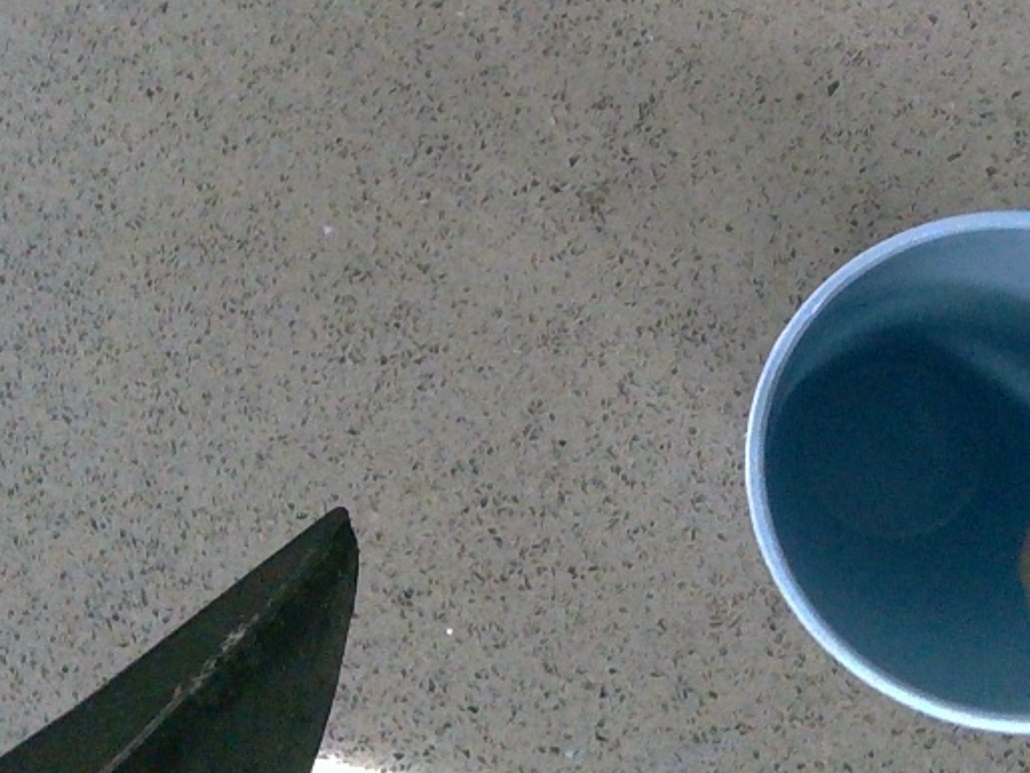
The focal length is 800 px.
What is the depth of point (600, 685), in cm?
22.7
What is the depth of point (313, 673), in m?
0.087
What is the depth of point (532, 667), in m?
0.230
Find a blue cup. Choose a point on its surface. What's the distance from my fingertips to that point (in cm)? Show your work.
Where the fingertips would meet: at (674, 538), depth ≈ 10.2 cm
Blue cup: at (998, 367), depth ≈ 19.8 cm
Ahead = object depth - fingertip depth = 19.8 - 10.2 = 9.6 cm
Right of the fingertips ≈ 8.9 cm
Down from the fingertips ≈ -2.2 cm
Distance = √(ahead² + right² + down²) = √(9.6² + 8.9² + (-2.2)²) = 13.3 cm
